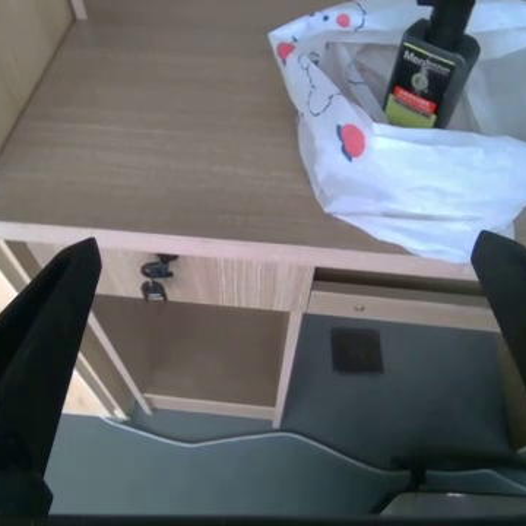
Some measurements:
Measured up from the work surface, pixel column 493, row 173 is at 7.5 centimetres.
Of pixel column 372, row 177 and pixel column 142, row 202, pixel column 372, row 177 is higher.
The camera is 33.1 centimetres above the work surface.
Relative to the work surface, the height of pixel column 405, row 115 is 2.8 centimetres.
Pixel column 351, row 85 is 2.0 centimetres above the work surface.
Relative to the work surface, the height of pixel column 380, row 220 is 2.9 centimetres.
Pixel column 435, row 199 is 5.8 centimetres above the work surface.
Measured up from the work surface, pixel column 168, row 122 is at 0.0 centimetres.
